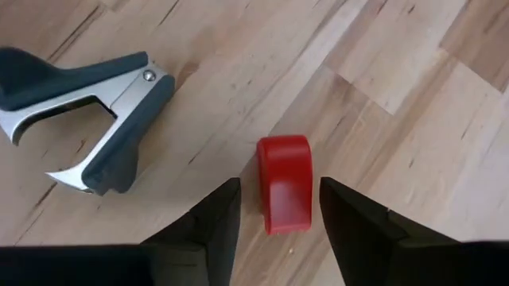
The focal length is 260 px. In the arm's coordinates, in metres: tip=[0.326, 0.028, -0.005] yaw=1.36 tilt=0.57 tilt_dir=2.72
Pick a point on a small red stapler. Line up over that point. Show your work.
Small red stapler: pixel (284, 184)
Where the gripper would land: (282, 186)
Offset right in the picture ≈ -0.003 m
Offset up in the picture ≈ 0.000 m
Picture right, in the arm's axes = (cos(yaw), sin(yaw)) = (cos(1.36), sin(1.36)) = (0.209, 0.978)
Picture up, in the arm's axes = (-sin(yaw), cos(yaw)) = (-0.978, 0.209)
Move = offset right * picture right + offset up * picture up = -0.003 * (0.209, 0.978) + 0.000 * (-0.978, 0.209) = (-0.001, -0.003) m
Target = tip + move = (0.326, 0.028) + (-0.001, -0.003) = (0.325, 0.025) m
Length of the move = sqrt((-0.001)^2 + (-0.003)^2) = 0.003 m
Lined up before moving (within 0.02 m)? 0.003 < 0.02, so yes
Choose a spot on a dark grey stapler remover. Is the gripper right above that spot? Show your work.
Dark grey stapler remover: pixel (134, 121)
Where the gripper would land: (282, 186)
Offset right in the picture ≈ -0.060 m
Offset up in the picture ≈ 0.024 m
Picture right, in the arm's axes = (cos(yaw), sin(yaw)) = (cos(1.36), sin(1.36)) = (0.209, 0.978)
Picture up, in the arm's axes = (-sin(yaw), cos(yaw)) = (-0.978, 0.209)
Move = offset right * picture right + offset up * picture up = -0.060 * (0.209, 0.978) + 0.024 * (-0.978, 0.209) = (-0.036, -0.054) m
Target = tip + move = (0.326, 0.028) + (-0.036, -0.054) = (0.290, -0.026) m
Length of the move = sqrt((-0.036)^2 + (-0.054)^2) = 0.065 m
Lined up (within 0.02 m)? 0.065 >= 0.02, so no
